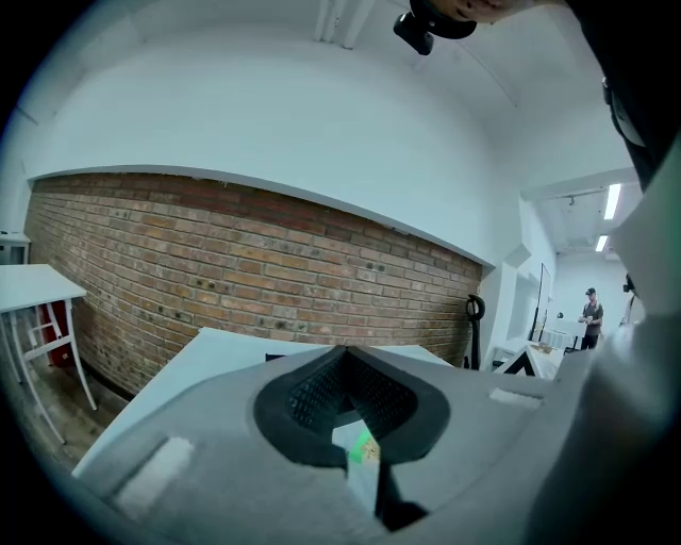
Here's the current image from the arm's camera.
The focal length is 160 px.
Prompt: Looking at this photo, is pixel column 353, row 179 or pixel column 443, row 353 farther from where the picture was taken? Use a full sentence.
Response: Between pixel column 353, row 179 and pixel column 443, row 353, the object deeper in the scene is pixel column 443, row 353.

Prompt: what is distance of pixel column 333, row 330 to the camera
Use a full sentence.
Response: The distance between the lens and pixel column 333, row 330 is 0.757 metres.

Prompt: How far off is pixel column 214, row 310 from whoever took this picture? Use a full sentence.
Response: The estimated depth of pixel column 214, row 310 from the camera is 0.587 metres.

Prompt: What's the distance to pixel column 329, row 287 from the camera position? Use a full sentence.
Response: The depth at pixel column 329, row 287 is 0.746 metres.

